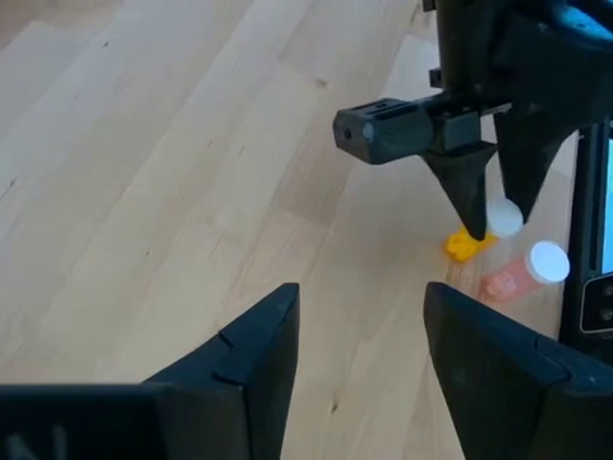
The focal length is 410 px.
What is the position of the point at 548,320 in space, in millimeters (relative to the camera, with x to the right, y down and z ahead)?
(186, 69, 310)

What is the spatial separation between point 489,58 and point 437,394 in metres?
0.208

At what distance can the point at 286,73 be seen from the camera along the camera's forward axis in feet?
1.179

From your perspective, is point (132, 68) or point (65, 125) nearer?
point (65, 125)

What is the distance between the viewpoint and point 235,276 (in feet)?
0.919

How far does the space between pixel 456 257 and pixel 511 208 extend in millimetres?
60

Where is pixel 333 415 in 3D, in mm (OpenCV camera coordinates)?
(17, 116, 255)

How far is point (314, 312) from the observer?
0.918 feet

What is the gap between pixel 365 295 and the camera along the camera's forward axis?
291mm

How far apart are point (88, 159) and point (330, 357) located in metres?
0.216

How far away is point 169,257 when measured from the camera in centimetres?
27.7

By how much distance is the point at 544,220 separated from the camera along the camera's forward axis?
13.73 inches

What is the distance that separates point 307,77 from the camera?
36.2 centimetres

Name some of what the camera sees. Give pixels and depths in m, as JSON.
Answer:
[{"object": "orange bottle", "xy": [465, 243], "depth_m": 0.297}]

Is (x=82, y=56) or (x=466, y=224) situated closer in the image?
(x=466, y=224)

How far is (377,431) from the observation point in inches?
10.08

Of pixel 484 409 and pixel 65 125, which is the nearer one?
pixel 484 409

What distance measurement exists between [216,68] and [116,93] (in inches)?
3.20
